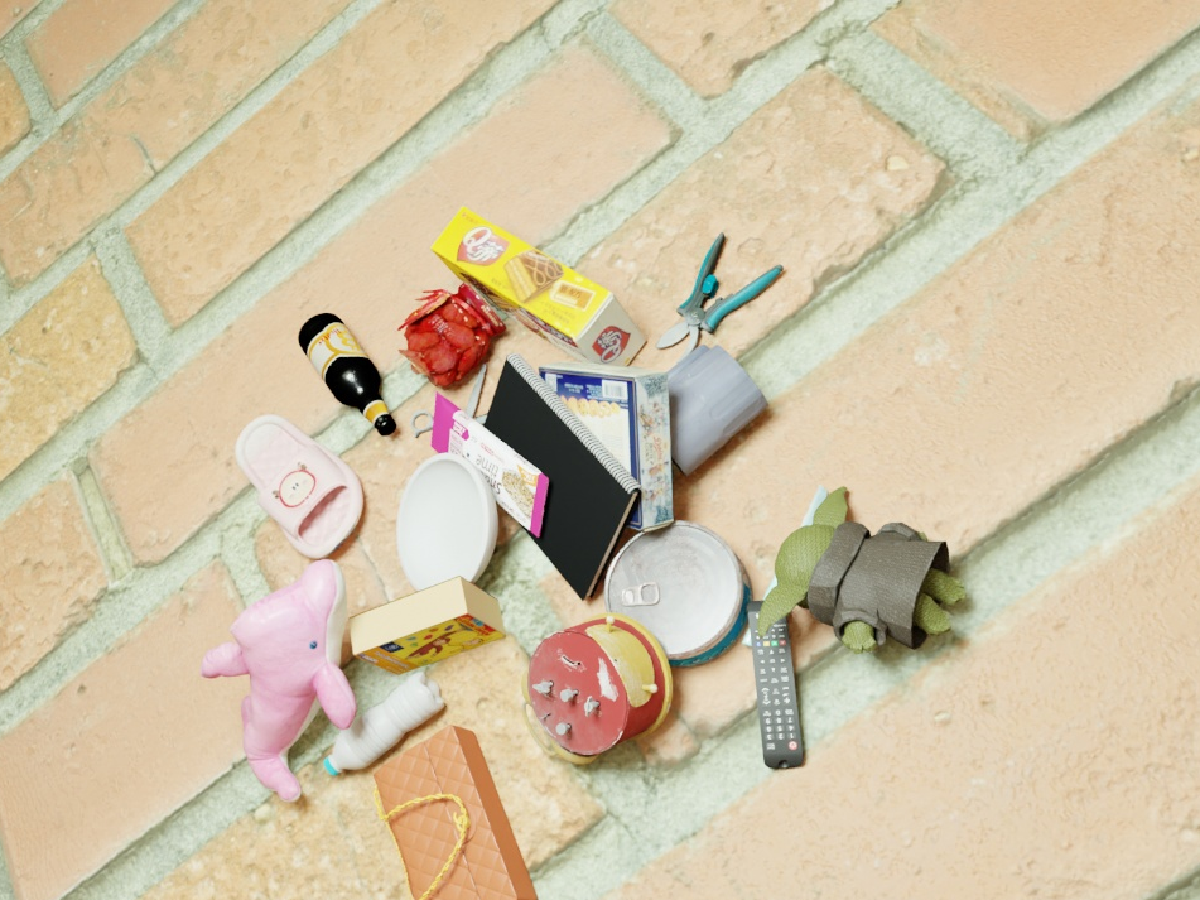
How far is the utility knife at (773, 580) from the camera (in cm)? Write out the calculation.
Edges: (824, 486), (743, 646)
Actual size parallel to the image plane ≈ 16.3 cm
Size in pixels = √((824 - 743)² + (646 - 486)²) = 179 px
Focal length ≈ 1160 px
Distance = focal length · actual size / size in pixels = 1160 · 16.3 / 179 = 105.6 cm
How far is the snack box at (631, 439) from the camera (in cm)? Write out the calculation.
Edges: (571, 363), (668, 525)
Actual size parallel to the image plane ≈ 18.0 cm
Size in pixels = √((668 - 571)² + (525 - 363)²) = 189 px
Distance = focal length · actual size / size in pixels = 1160 · 18.0 / 189 = 110.5 cm
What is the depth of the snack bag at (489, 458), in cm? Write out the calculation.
Edges: (436, 393), (538, 537)
Actual size parallel to the image plane ≈ 18.1 cm
Size in pixels = √((538 - 436)² + (537 - 393)²) = 176 px
Distance = focal length · actual size / size in pixels = 1160 · 18.1 / 176 = 119.3 cm
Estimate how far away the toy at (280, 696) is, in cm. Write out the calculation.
Edges: (295, 581), (295, 801)
Actual size parallel to the image plane ≈ 21.7 cm
Size in pixels = 801 - 581 = 220 px
Distance = focal length · actual size / size in pixels = 1160 · 21.7 / 220 = 114.4 cm
